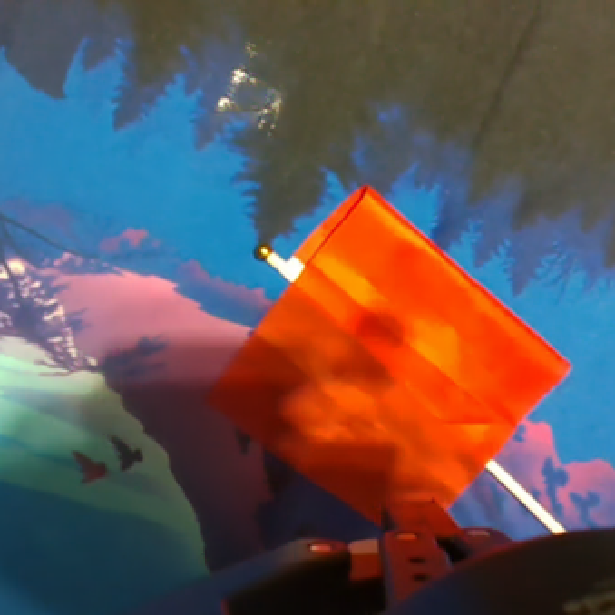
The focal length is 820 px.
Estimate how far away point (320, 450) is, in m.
0.430
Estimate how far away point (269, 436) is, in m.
0.427
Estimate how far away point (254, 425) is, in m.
0.425
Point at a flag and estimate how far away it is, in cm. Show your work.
Position in the image: (387, 378)
Opposite edges: (285, 291), (484, 466)
Span in pixels = √((484 − 285)² + (466 − 291)²) = 265 px
Actual span ≈ 14.2 cm
Distance = focal length × actual span / span in pixels = 820 × 14.2 / 265 = 43.9 cm
